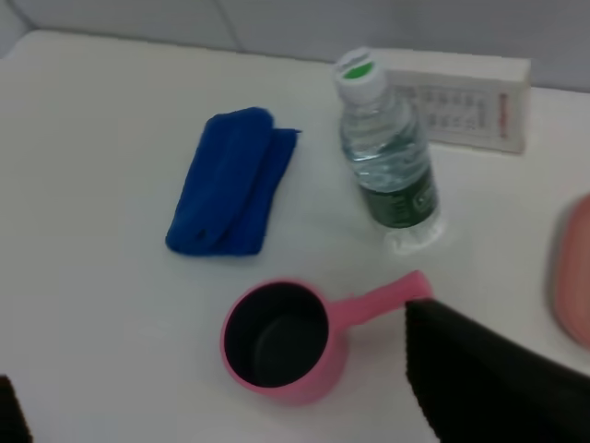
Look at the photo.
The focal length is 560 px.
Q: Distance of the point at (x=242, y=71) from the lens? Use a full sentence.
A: The point at (x=242, y=71) has a depth from the camera of 65.5 centimetres.
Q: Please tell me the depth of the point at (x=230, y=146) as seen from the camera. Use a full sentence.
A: From the viewpoint of this photo, the point at (x=230, y=146) is 52.1 centimetres away.
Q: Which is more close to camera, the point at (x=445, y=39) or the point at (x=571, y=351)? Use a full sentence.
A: Checking the point at (x=445, y=39) against the point at (x=571, y=351), the one with less depth is the point at (x=571, y=351).
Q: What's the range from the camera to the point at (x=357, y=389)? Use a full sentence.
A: The estimated depth of the point at (x=357, y=389) from the camera is 38.6 centimetres.
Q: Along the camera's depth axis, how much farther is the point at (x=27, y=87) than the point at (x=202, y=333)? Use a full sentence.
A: With the point at (x=202, y=333) set to zero depth, the point at (x=27, y=87) sits at 36.4 centimetres.
